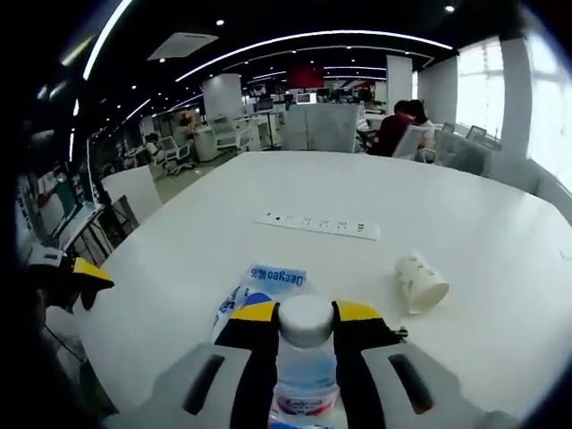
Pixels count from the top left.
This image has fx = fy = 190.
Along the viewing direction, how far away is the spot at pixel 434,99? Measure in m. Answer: approx. 3.185 m
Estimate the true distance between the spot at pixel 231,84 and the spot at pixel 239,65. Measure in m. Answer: approx. 0.676 m
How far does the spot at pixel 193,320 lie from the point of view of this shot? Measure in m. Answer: approx. 0.253 m
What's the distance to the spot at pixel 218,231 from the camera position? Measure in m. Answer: approx. 0.459 m
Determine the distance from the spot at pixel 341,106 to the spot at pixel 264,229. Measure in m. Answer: approx. 0.861 m
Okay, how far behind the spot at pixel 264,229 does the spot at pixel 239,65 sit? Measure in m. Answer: approx. 3.633 m
